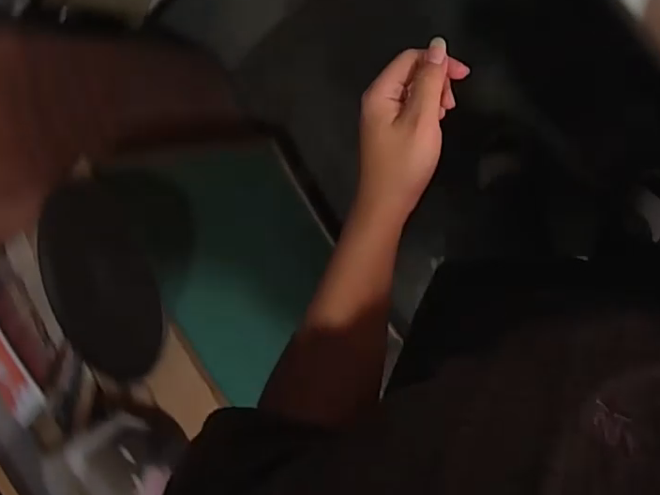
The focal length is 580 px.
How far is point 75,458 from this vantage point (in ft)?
2.538

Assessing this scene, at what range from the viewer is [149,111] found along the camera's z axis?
1.244 m

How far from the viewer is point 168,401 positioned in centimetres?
95.6

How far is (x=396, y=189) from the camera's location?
0.398 m

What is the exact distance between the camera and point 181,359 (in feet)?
2.945

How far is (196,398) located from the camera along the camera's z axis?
0.904 metres

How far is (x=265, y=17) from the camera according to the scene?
151.8 centimetres

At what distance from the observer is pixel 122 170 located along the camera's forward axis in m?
1.013
